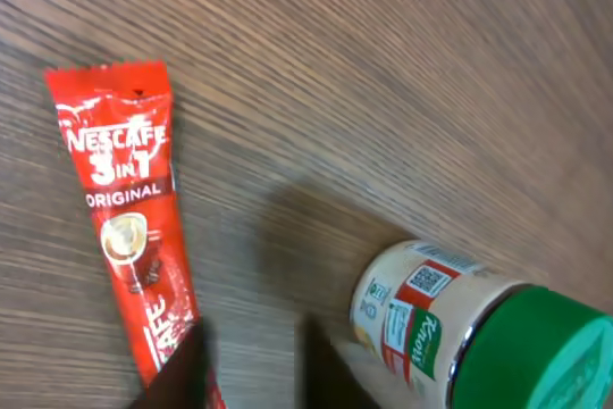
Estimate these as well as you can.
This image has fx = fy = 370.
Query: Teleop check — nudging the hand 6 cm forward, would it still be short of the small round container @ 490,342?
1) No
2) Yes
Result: 1) No
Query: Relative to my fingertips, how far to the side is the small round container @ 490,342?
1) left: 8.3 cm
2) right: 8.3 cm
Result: 2) right: 8.3 cm
